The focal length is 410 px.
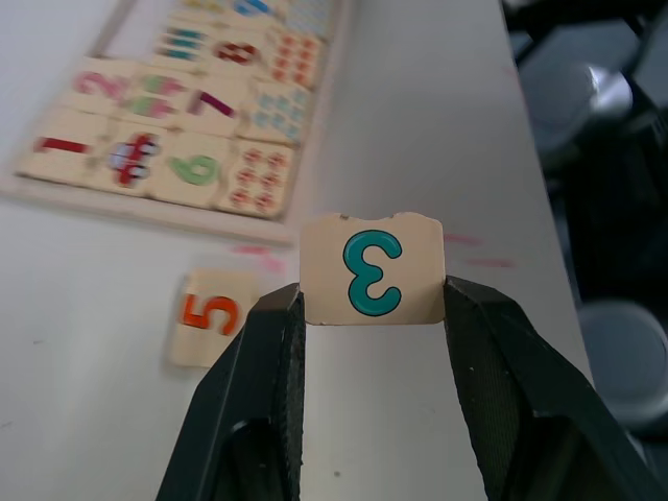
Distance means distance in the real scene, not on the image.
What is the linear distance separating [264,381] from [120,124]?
0.545ft

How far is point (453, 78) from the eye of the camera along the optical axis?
21.7cm

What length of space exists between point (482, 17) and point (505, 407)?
24.7 centimetres

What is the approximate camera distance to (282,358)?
67mm

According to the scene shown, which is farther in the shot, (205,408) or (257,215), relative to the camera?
(257,215)

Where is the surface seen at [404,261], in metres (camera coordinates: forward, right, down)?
(0.099, 0.017, 0.003)

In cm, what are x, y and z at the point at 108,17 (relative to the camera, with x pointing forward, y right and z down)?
(21.7, -11.9, -12.3)

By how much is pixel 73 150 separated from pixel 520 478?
0.643 feet

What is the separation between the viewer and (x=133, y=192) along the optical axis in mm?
170

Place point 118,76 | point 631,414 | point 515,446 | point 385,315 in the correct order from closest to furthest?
1. point 515,446
2. point 385,315
3. point 118,76
4. point 631,414

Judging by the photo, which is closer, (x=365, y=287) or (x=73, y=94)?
(x=365, y=287)

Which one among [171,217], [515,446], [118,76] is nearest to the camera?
[515,446]

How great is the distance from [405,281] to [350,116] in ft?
0.410

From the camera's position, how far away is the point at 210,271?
0.161 meters

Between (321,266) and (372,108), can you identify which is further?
(372,108)

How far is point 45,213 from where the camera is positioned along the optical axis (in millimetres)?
168

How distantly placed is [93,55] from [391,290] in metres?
0.201

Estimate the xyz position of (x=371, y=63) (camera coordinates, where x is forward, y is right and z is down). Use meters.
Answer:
(0.217, 0.020, -0.098)

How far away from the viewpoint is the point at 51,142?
0.581 ft

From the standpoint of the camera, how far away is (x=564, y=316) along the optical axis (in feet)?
0.542

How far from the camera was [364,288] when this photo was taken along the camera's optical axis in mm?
98

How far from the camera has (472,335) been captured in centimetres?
7.8

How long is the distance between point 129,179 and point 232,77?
0.232ft
